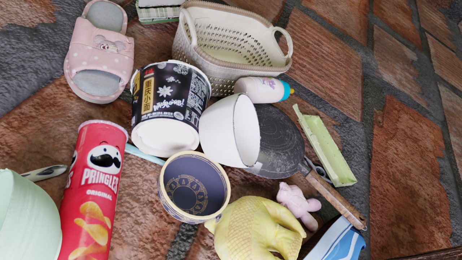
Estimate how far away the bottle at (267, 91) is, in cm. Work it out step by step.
Edge pixels: (233, 89), (294, 91)
Actual span ≈ 12.1 cm
Apparent span = √((294 − 233)² + (91 − 89)²) = 61 px
Focal length ≈ 330 px
Depth = focal length × actual span ÷ apparent span = 330 × 12.1 ÷ 61 = 65.5 cm
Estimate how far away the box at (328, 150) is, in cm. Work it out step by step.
Edge pixels: (296, 103), (344, 186)
Actual span ≈ 21.1 cm
Apparent span = √((344 − 296)² + (186 − 103)²) = 96 px
Depth = focal length × actual span ÷ apparent span = 330 × 21.1 ÷ 96 = 72.5 cm
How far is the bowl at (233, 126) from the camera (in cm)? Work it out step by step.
Edge pixels: (236, 93), (236, 167)
Actual span ≈ 11.6 cm
Apparent span = 167 − 93 = 74 px
Depth = focal length × actual span ÷ apparent span = 330 × 11.6 ÷ 74 = 51.7 cm
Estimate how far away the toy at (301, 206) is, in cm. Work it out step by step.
Edge pixels: (278, 190), (318, 225)
Actual span ≈ 9.8 cm
Apparent span = √((318 − 278)² + (225 − 190)²) = 53 px
Depth = focal length × actual span ÷ apparent span = 330 × 9.8 ÷ 53 = 61.0 cm
